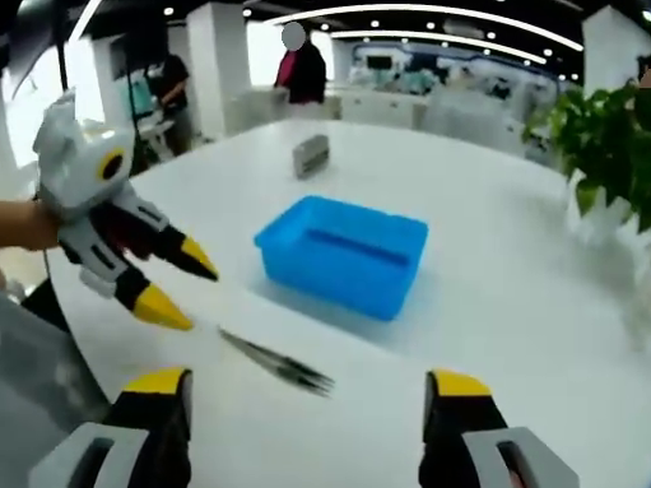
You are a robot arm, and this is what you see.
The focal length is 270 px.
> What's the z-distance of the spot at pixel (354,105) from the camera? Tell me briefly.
The distance between the lens and the spot at pixel (354,105) is 253.5 centimetres.
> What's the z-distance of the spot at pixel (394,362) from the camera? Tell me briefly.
The distance between the lens and the spot at pixel (394,362) is 22.3 centimetres.
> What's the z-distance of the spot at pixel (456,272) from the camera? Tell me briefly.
The distance between the lens and the spot at pixel (456,272) is 31.8 centimetres.
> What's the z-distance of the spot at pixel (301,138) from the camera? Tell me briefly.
The distance between the lens and the spot at pixel (301,138) is 85.8 centimetres.
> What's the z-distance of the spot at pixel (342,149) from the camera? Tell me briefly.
The distance between the lens and the spot at pixel (342,149) is 73.4 centimetres.
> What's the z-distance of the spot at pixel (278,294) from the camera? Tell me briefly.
The distance between the lens and the spot at pixel (278,294) is 29.2 centimetres.
